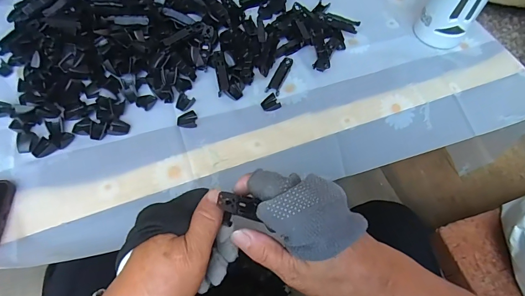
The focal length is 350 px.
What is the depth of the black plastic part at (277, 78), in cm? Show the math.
Edges: (292, 59), (275, 95)
True size ~ 5.4 cm
Apparent size = sqrt((292 - 275)**2 + (95 - 59)**2) = 40 px
Distance = focal length * true size / apparent size = 350 * 5.4 / 40 = 47.3 cm
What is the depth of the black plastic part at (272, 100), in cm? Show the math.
Edges: (262, 107), (276, 98)
True size ~ 2.2 cm
Apparent size = sqrt((276 - 262)**2 + (107 - 98)**2) = 17 px
Distance = focal length * true size / apparent size = 350 * 2.2 / 17 = 45.3 cm
